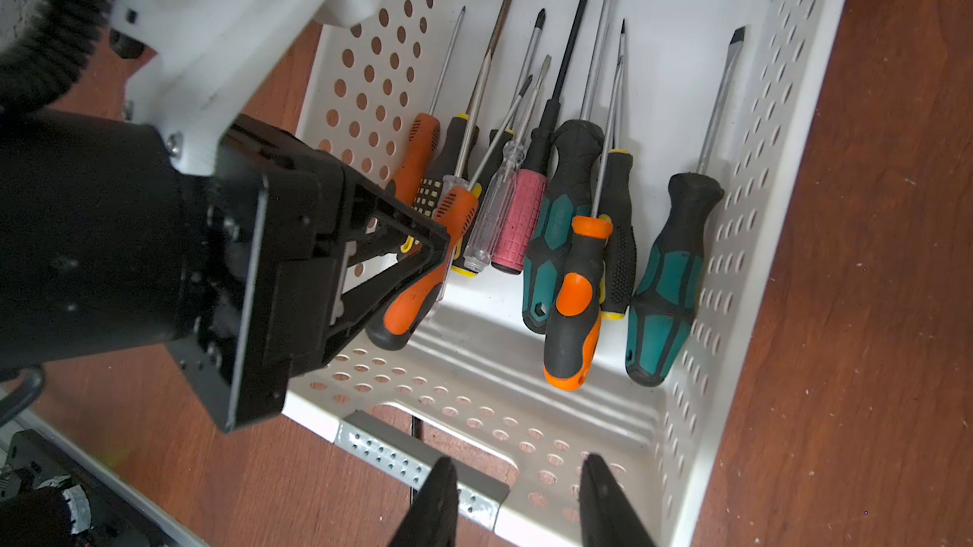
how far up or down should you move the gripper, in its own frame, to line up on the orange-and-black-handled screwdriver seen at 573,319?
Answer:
21 millimeters down.
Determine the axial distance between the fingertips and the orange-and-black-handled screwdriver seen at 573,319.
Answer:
91 millimeters.
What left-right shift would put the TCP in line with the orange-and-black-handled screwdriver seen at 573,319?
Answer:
27 millimeters right.
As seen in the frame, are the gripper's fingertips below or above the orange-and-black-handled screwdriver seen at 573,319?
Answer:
Below.
